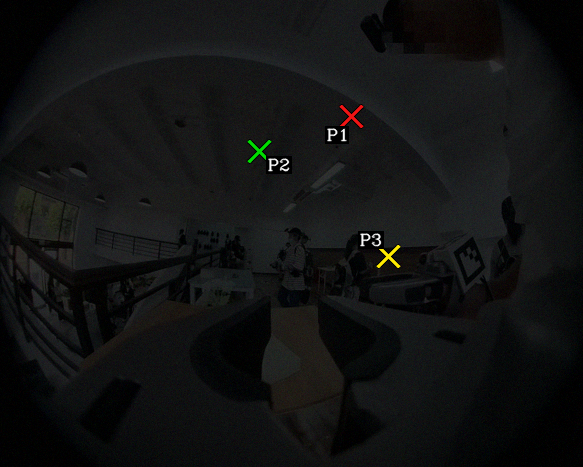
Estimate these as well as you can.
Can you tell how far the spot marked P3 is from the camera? about 9.7 feet
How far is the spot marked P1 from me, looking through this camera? about 2.6 feet
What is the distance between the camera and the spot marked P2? about 10.6 feet
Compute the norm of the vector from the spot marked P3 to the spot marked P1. about 10.6 feet
